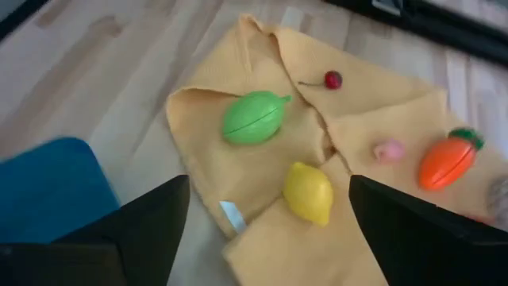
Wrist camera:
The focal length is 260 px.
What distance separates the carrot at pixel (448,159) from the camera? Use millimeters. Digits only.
268
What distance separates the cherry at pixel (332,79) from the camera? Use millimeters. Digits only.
316
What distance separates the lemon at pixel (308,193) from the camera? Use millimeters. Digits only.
224
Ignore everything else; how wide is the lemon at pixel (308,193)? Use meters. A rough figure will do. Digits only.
0.05
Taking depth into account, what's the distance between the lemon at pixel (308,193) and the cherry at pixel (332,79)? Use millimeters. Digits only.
159
